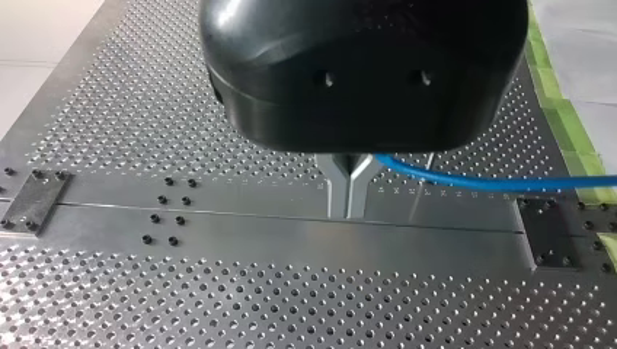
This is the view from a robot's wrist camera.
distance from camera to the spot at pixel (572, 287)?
490 millimeters
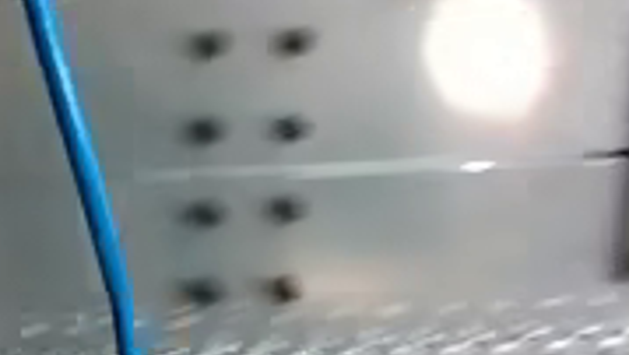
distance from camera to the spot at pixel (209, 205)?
391 millimeters
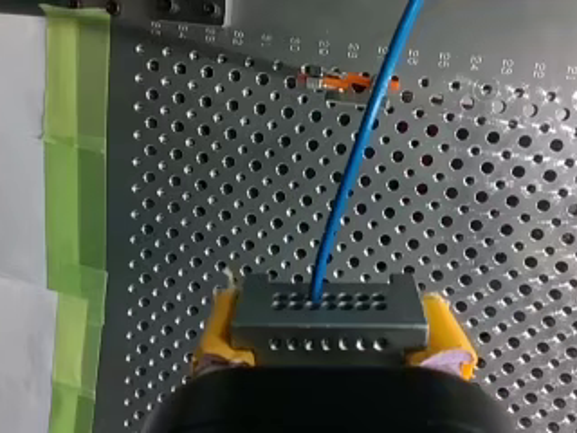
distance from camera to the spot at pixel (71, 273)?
447 millimeters
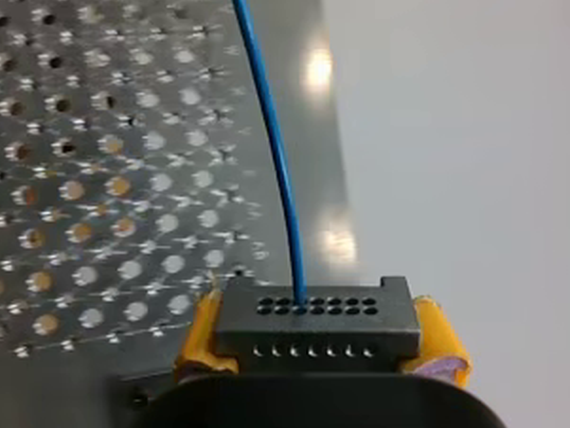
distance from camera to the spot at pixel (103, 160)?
272 millimeters
